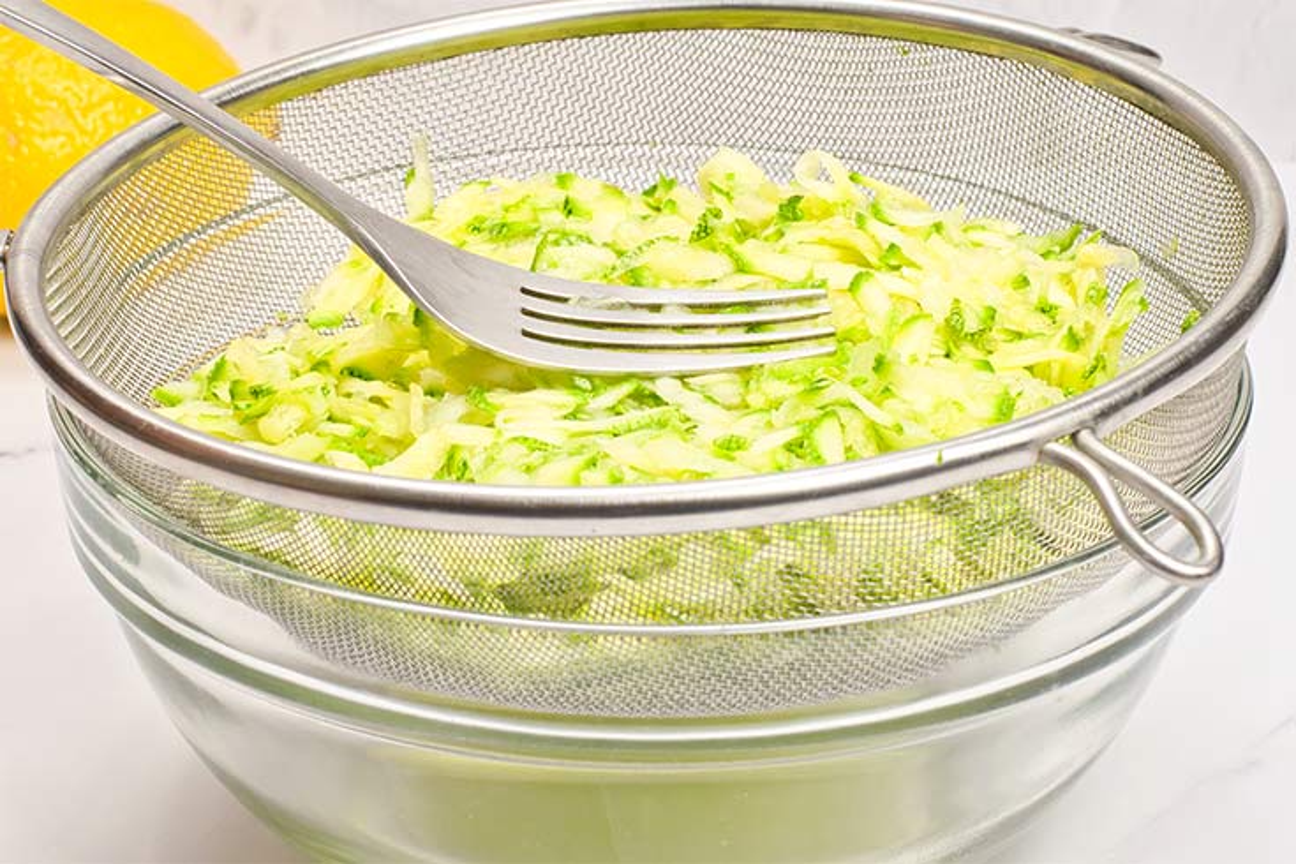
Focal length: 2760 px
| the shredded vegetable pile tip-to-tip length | 162mm |
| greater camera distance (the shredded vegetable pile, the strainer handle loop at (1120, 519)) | the shredded vegetable pile |
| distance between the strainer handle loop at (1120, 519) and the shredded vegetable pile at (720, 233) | 130mm |
